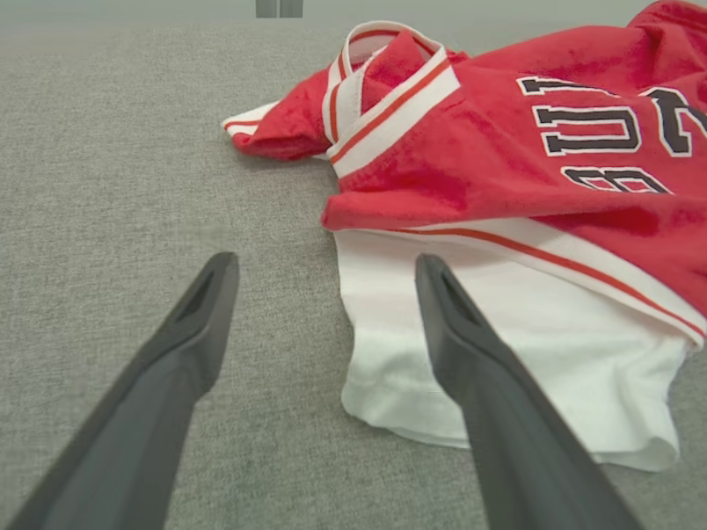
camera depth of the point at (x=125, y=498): 5.6 centimetres.
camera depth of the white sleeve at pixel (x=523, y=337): 15.7 centimetres.
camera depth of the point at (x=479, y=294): 17.3 centimetres.
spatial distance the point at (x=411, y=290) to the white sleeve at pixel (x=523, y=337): 4.2 centimetres.
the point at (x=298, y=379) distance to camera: 14.8 centimetres.
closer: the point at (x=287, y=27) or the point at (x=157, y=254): The point at (x=157, y=254).
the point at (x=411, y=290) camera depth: 16.8 centimetres.
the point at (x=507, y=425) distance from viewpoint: 7.0 centimetres.
